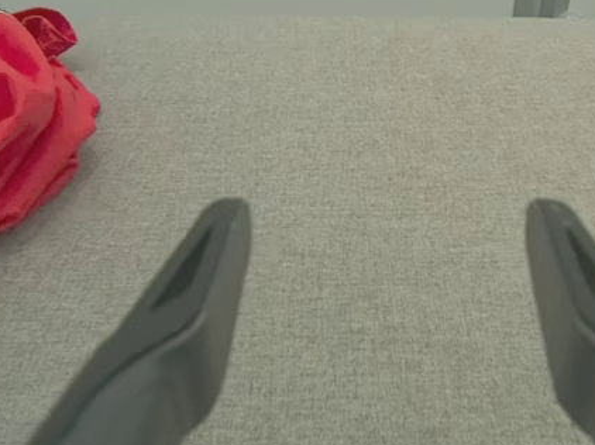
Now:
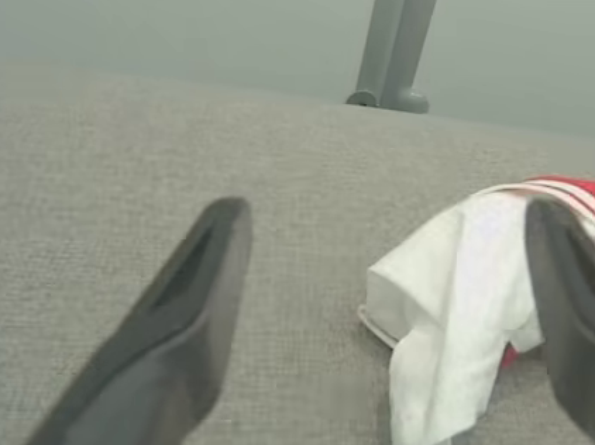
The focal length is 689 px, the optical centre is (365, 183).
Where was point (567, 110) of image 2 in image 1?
out of view
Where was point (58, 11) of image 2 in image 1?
out of view
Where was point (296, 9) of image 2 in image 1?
out of view
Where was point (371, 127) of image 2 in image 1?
[554, 26]
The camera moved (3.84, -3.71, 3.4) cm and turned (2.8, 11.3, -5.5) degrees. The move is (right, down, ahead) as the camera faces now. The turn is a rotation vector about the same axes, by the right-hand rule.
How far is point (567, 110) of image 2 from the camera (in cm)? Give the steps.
Match in image 1: out of view, so can't triangulate
Depth ≈ 87.2 cm
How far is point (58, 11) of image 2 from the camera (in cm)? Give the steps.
Match in image 1: out of view, so can't triangulate
Depth ≈ 70.6 cm
